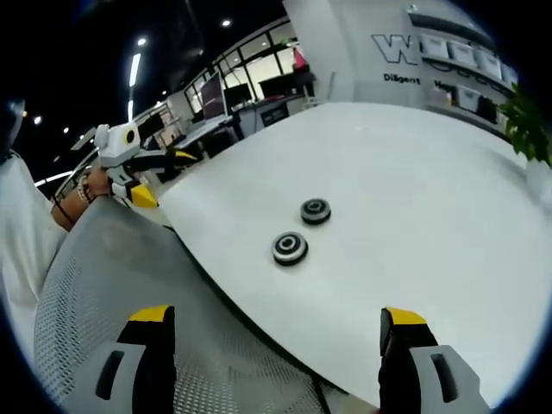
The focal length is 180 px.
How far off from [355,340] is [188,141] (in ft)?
2.609

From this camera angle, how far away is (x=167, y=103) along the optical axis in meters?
3.431

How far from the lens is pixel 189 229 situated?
13.16 inches

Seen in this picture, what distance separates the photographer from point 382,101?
884mm

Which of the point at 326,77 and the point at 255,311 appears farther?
the point at 326,77

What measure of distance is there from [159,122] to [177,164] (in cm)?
331.7

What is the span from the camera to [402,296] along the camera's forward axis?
5.65 inches

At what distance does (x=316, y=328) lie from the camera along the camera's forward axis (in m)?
0.151

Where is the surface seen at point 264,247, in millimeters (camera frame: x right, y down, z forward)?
(-19, 38, 249)

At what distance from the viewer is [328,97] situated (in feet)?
6.123

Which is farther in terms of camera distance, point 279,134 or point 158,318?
point 279,134

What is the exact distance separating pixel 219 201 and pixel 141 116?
5.095 metres

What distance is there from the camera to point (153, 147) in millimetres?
2652

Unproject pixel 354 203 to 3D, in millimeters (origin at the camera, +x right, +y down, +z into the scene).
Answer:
(118, -24, 262)

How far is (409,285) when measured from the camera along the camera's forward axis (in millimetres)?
149

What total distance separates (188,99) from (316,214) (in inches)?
212.84

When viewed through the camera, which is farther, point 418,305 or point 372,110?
point 372,110

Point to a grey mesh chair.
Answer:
[113, 276]
